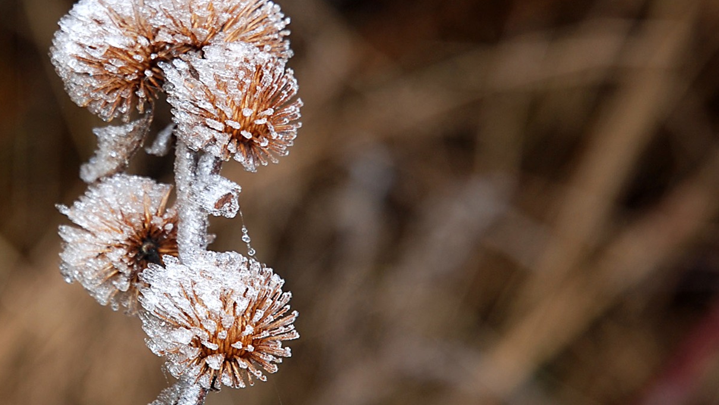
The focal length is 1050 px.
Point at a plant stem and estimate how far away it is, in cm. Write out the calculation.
Location: (190, 204)
Opposite edges: (179, 140), (191, 261)
Apparent size = √((191 - 179)² + (261 - 140)²) = 122 px
True size ≈ 1.4 cm
Depth = focal length × true size / apparent size = 1050 × 1.4 / 122 = 12.0 cm
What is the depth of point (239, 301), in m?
0.118
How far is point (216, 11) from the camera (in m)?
0.126
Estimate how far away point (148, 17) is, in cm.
12.7
